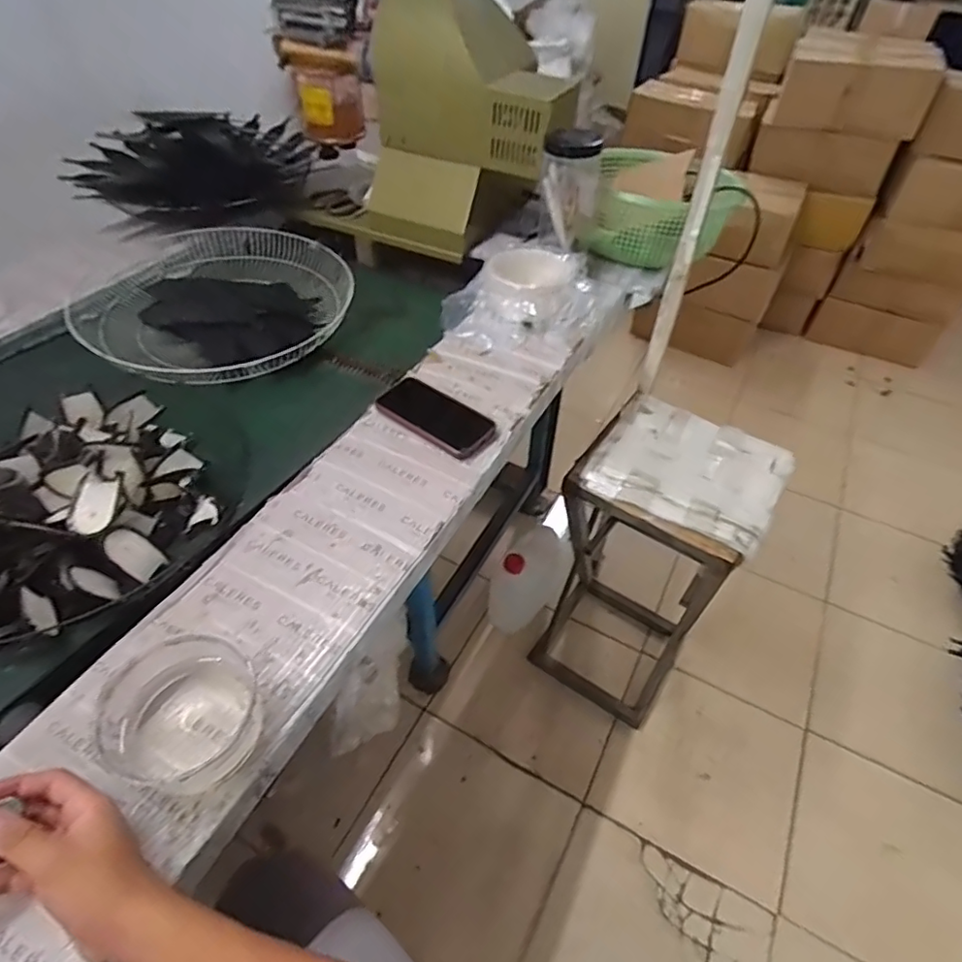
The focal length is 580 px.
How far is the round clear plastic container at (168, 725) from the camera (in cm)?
48.3
